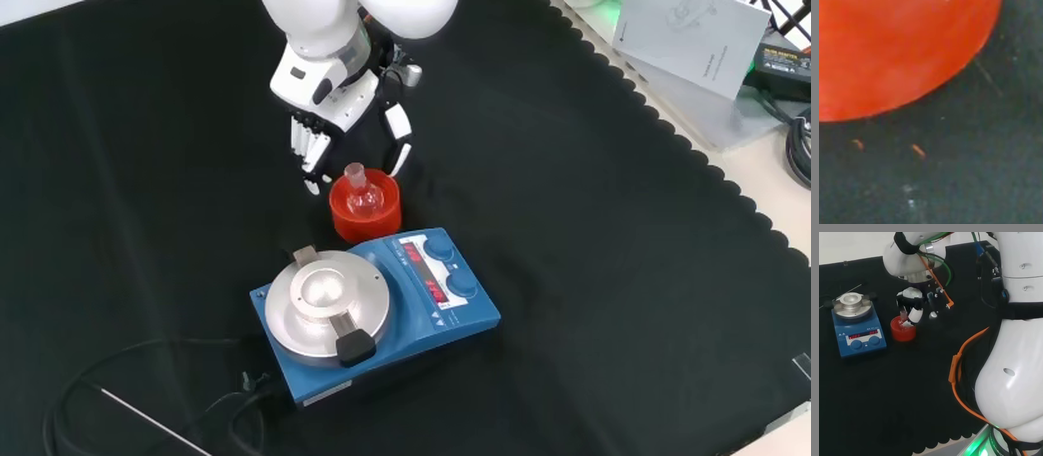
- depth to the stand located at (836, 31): 136 millimetres
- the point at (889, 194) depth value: 154 millimetres
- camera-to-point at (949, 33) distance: 155 millimetres
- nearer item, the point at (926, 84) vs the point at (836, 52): The point at (836, 52)
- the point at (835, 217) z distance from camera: 151 millimetres
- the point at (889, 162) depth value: 158 millimetres
